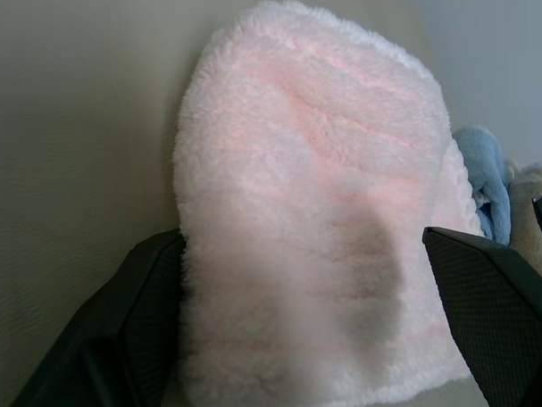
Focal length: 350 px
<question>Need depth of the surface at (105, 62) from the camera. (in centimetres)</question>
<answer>Somewhere near 9.8 centimetres.</answer>
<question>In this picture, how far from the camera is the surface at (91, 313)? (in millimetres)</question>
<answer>The surface at (91, 313) sits about 61 millimetres away.</answer>
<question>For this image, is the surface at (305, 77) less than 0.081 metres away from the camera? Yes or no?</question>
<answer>no</answer>
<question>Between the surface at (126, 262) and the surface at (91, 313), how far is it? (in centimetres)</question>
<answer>Around 1.3 centimetres.</answer>
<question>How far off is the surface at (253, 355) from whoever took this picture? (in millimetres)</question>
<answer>Around 72 millimetres.</answer>
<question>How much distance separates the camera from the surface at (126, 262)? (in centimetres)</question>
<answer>Around 7.2 centimetres.</answer>
